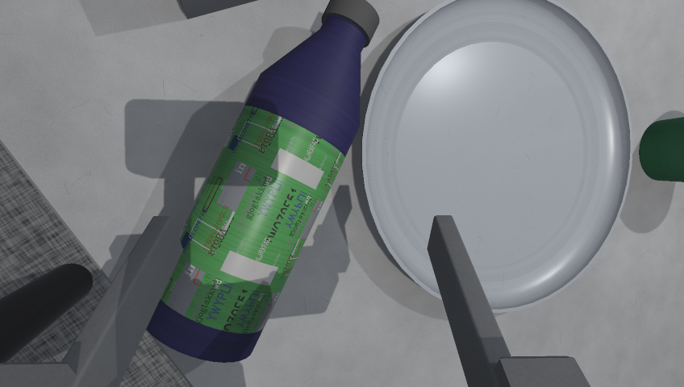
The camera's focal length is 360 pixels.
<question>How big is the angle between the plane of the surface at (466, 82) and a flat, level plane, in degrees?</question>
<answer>Approx. 0°</answer>
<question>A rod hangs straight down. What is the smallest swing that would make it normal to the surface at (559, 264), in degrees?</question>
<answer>Approx. 26°</answer>
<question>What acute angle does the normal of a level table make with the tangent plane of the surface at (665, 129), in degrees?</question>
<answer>Approx. 3°</answer>
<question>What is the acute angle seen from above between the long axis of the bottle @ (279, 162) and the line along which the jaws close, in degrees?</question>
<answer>Approx. 64°</answer>
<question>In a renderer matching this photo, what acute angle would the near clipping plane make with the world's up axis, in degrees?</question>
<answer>Approx. 73°</answer>
